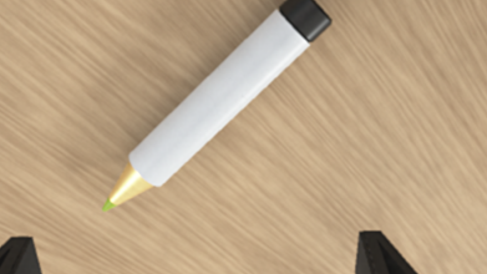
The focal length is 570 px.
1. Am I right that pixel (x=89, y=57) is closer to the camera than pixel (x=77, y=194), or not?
Yes
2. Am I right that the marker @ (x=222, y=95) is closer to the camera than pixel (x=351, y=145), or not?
Yes
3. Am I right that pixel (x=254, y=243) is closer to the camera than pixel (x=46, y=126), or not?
No
